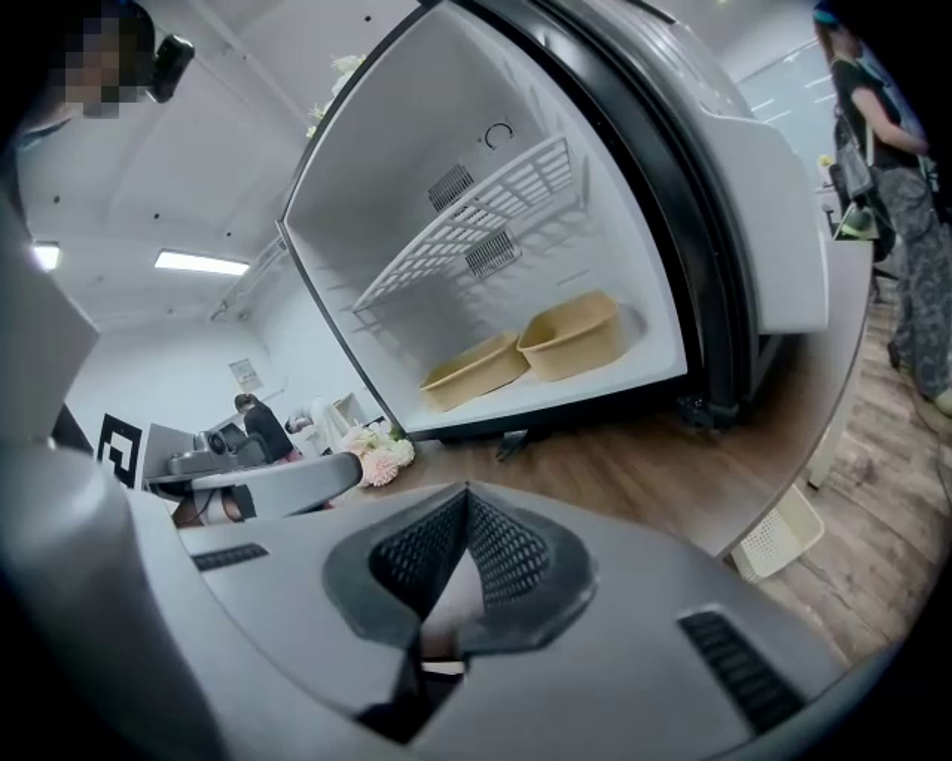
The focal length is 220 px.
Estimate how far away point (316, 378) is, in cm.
359.3
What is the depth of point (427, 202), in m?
0.364
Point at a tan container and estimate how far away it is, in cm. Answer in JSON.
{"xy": [494, 363], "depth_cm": 28.5}
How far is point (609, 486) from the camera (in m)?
0.156
